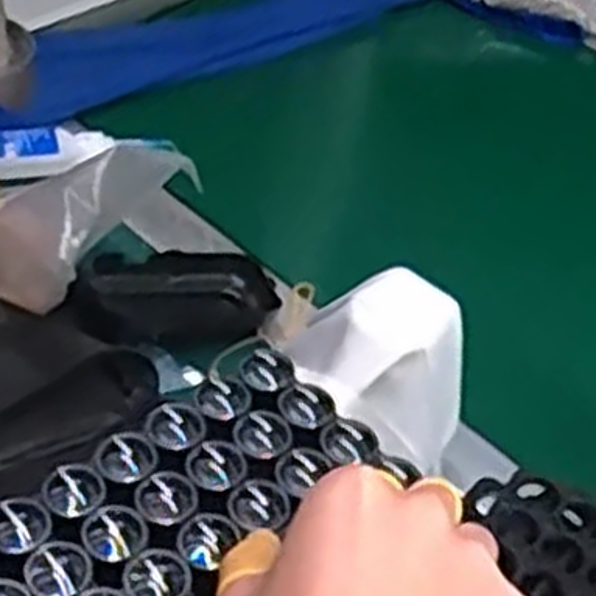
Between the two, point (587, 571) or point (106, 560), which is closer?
point (106, 560)

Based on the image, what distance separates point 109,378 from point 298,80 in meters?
0.478

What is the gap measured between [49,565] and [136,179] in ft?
0.861

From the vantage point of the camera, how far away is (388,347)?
0.531 m

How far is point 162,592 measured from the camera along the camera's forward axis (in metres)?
0.391

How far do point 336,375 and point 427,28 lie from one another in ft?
1.763

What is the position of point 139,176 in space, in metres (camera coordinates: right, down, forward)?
(-0.083, -0.064, 0.604)

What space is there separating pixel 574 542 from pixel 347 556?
0.265 m

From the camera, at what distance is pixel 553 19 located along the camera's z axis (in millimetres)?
959

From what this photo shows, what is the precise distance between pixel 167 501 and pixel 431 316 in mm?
176

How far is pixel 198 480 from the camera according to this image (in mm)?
424

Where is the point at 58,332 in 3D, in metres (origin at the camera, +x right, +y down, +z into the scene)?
(-0.127, 0.018, 0.614)

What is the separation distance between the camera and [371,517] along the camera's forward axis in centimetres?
32.7

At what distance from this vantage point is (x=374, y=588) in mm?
312

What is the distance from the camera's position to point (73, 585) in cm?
38.9

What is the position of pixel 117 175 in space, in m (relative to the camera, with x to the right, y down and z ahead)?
(-0.093, -0.064, 0.595)

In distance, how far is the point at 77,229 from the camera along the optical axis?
1.862 ft

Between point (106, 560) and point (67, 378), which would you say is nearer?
point (106, 560)

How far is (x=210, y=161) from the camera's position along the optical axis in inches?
38.70

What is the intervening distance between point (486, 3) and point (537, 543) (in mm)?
569
